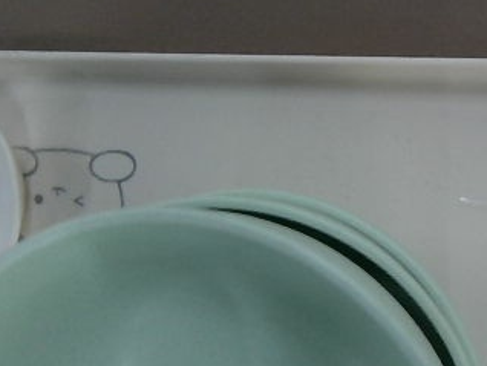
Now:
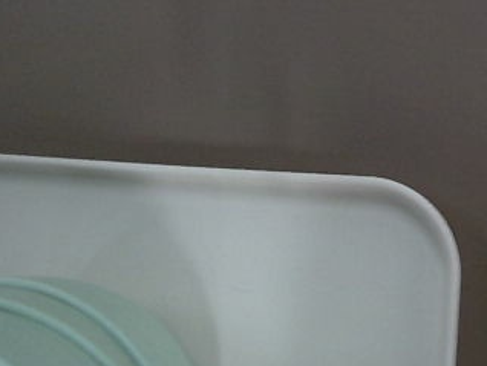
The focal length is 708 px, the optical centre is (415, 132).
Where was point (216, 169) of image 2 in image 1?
[442, 64]
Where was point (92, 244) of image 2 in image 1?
[286, 160]
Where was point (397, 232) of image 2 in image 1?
out of view
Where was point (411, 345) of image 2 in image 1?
out of view
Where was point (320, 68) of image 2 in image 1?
out of view
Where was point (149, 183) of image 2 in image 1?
[358, 84]
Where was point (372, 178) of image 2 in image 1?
out of view
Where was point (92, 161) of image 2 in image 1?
[291, 60]
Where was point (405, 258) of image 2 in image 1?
out of view
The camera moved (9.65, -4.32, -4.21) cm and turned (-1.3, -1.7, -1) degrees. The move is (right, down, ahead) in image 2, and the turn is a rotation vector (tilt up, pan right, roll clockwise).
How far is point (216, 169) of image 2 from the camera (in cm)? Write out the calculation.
Same point in image 1: (442, 64)
Lens distortion: small
With the camera's turn undone = (442, 64) rotated by (1.3, 1.7, 1) degrees = (464, 48)
Parallax in x = 464 - 216 = 248 px
Pixels from centre = 464 - 415 = 49 px
Depth = (focal length * move right - pixels from centre * move ahead) / parallax = (708 * 9.65 - 49 * (-4.21)) / 248 = (6832.2 - (-206.29)) / 248 = 7038.49 / 248 = 28.4 cm
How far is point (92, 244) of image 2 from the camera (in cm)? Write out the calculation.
Same point in image 1: (286, 160)
Lens distortion: small
With the camera's turn undone = (286, 160) rotated by (1.3, 1.7, 1) degrees = (307, 142)
Parallax in x = 307 - 92 = 215 px
Pixels from centre = 307 - 415 = -108 px
Depth = (focal length * move right - pixels from centre * move ahead) / parallax = (708 * 9.65 - (-108) * (-4.21)) / 215 = (6832.2 - 454.68) / 215 = 6377.52 / 215 = 29.7 cm
